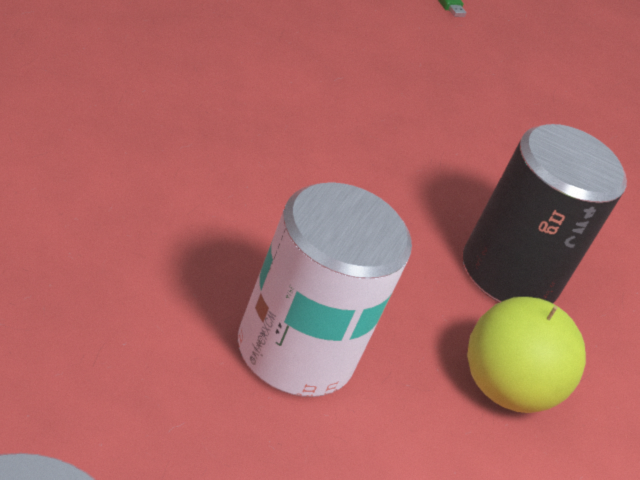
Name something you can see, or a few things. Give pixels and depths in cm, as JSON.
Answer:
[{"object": "can", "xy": [543, 214], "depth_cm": 76.3}]

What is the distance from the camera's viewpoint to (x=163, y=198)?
796 millimetres

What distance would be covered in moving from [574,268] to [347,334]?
21.0cm

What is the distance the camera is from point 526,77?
1.048 meters

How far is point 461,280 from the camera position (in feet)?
2.708

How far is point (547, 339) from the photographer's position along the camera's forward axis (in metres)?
0.710

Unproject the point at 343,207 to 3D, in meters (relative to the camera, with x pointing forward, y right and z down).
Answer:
(0.667, 0.013, -0.018)

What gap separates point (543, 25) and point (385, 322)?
1.527 ft

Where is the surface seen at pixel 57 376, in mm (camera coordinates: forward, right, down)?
(664, -145, 75)

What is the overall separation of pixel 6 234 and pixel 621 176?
389mm

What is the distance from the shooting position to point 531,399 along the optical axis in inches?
28.14

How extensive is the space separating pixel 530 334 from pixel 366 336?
10.1 centimetres

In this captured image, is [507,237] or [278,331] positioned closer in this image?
[278,331]

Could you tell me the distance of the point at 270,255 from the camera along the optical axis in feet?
2.196

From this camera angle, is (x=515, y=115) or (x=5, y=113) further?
(x=515, y=115)

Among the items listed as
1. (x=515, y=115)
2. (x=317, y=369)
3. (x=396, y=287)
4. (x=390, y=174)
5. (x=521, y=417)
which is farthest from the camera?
(x=515, y=115)

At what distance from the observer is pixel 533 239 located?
30.57 inches

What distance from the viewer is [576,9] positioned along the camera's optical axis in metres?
1.169
